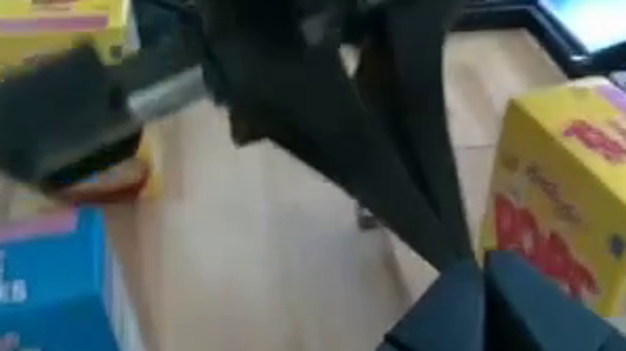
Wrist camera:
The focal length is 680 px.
(1) The point at column 372, row 335 and the point at column 316, row 55: which one is nearer to the camera? Return JSON.
Solution: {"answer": "point at column 316, row 55"}
(2) From the point at column 299, row 259, how far is the point at column 316, row 55, in cm? Return JSON.
Solution: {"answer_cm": 24}
(3) Could you work out the distance between the point at column 416, row 72 and the point at column 206, row 301, in cm? Return JSON.
Solution: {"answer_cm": 24}
